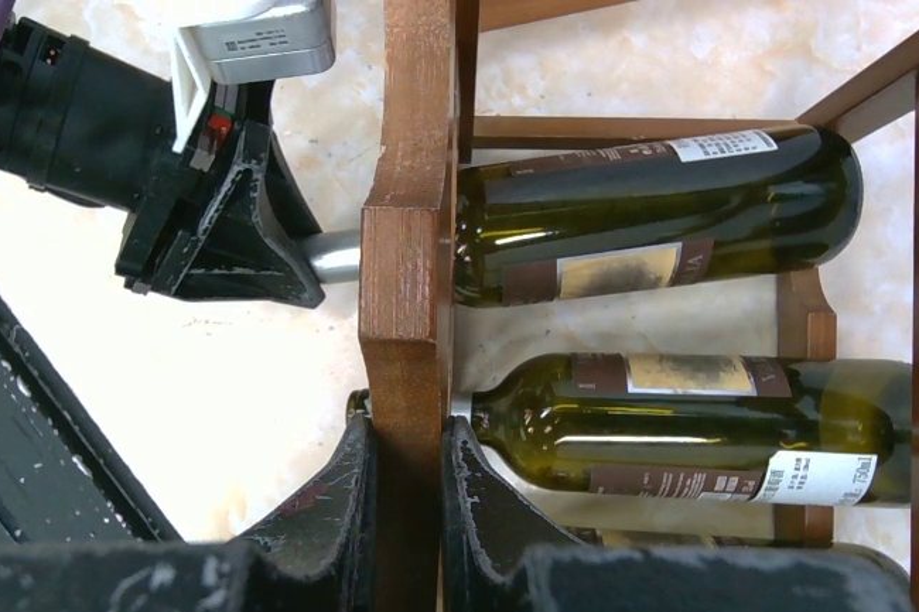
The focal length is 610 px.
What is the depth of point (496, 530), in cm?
8.1
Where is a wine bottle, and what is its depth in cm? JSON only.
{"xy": [655, 215], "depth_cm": 28.4}
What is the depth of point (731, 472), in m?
0.285
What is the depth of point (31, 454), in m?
0.385
